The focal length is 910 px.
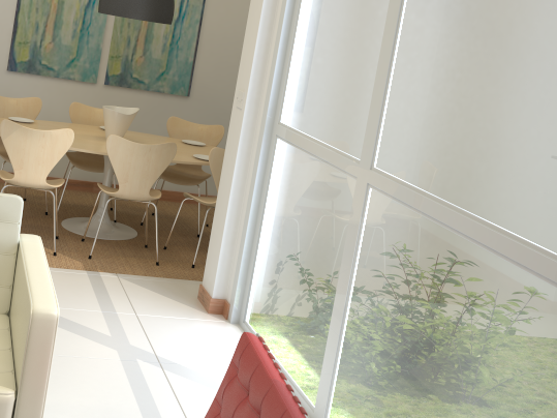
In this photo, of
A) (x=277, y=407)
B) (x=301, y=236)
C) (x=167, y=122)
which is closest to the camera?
(x=277, y=407)

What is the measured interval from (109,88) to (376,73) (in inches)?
182

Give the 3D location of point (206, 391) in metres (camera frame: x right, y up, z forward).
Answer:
(-0.36, -0.89, 4.67)

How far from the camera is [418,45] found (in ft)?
13.0

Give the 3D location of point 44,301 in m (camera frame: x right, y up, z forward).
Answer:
(-0.83, -0.33, 3.24)

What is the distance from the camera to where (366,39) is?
14.5 feet

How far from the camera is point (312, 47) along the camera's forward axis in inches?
200

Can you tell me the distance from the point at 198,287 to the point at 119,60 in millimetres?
2913

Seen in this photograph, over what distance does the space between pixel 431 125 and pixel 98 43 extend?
512cm

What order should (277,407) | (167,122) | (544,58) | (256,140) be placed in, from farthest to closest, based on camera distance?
(167,122) > (256,140) > (544,58) > (277,407)

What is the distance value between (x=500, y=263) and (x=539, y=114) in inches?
20.9

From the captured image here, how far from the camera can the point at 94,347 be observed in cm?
492

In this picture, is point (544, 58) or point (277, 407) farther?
point (544, 58)

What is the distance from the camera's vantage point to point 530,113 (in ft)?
10.4

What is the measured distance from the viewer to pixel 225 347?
532cm

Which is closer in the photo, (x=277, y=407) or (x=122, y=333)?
(x=277, y=407)

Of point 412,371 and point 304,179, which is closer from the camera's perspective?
point 412,371

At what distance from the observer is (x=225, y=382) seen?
10.3 ft

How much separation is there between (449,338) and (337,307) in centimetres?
96

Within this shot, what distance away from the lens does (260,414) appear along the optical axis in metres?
2.75

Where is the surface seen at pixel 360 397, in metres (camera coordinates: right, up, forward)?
(0.35, -0.81, 4.19)

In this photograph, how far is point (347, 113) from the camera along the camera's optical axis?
15.0 feet

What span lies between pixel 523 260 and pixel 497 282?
0.58 ft
